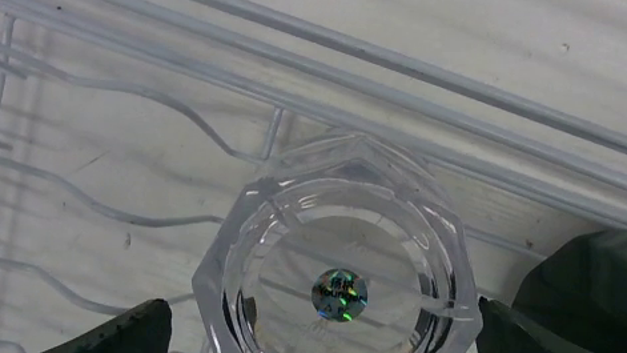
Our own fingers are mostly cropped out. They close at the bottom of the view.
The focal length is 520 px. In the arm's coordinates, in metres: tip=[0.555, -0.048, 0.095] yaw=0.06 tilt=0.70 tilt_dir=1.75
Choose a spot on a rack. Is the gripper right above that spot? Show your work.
Rack: at (47, 17)
Where the gripper would land: (317, 340)
Error right in the picture ≈ -0.123 m
Error up in the picture ≈ 0.111 m
Picture right, in the arm's axes = (cos(yaw), sin(yaw)) = (cos(0.06), sin(0.06)) = (0.998, 0.060)
Picture up, in the arm's axes = (-sin(yaw), cos(yaw)) = (-0.060, 0.998)
Move = error right × picture right + error up × picture up = -0.123 × (0.998, 0.060) + 0.111 × (-0.060, 0.998) = (-0.129, 0.103) m
Goal = tip + move = (0.555, -0.048) + (-0.129, 0.103) = (0.426, 0.055) m
Length of the move = √((-0.129)² + 0.103²) = 0.165 m
Lined up (within 0.02 m)? 0.165 ≥ 0.02, so no
